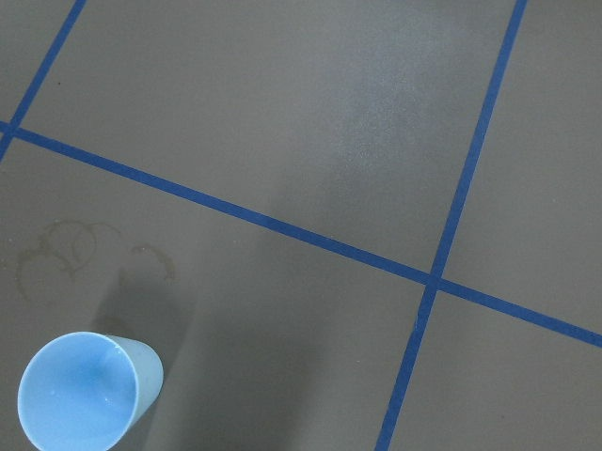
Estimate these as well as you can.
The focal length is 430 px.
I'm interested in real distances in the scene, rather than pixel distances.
Q: The spot at <112, 119> from the spot at <279, 233>, distance? Answer in a sentence.
A: Measured point to point, the spot at <112, 119> and the spot at <279, 233> are 18.5 centimeters apart.
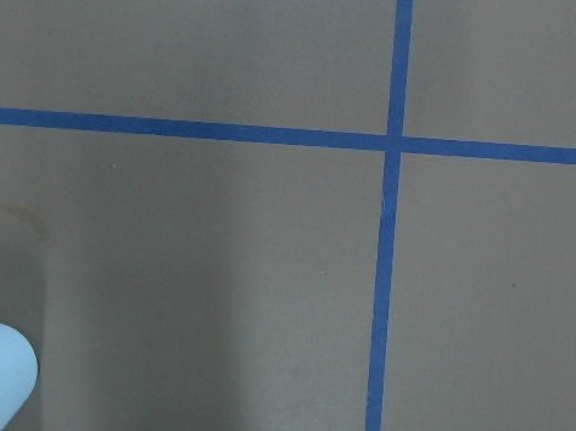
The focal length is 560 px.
Q: The spot at <555, 393> from the spot at <83, 312>, distance? Answer in a sentence.
A: Measured point to point, the spot at <555, 393> and the spot at <83, 312> are 30.1 centimeters apart.
